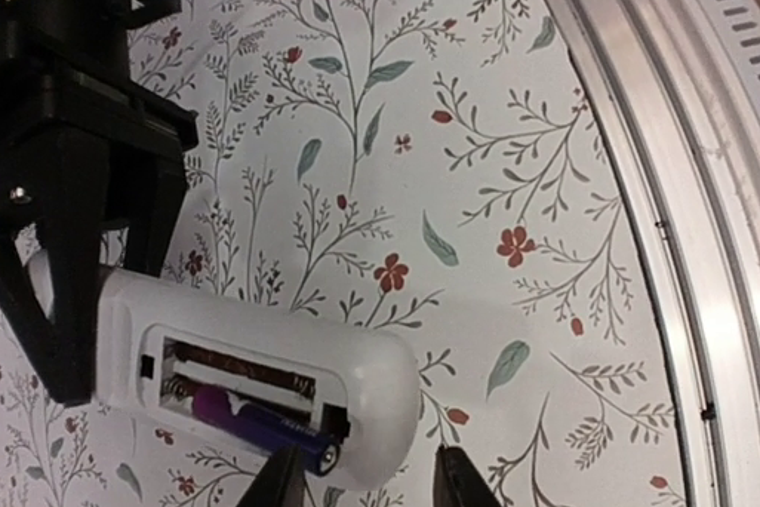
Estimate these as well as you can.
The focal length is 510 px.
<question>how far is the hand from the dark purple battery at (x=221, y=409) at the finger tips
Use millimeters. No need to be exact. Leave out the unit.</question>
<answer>49</answer>
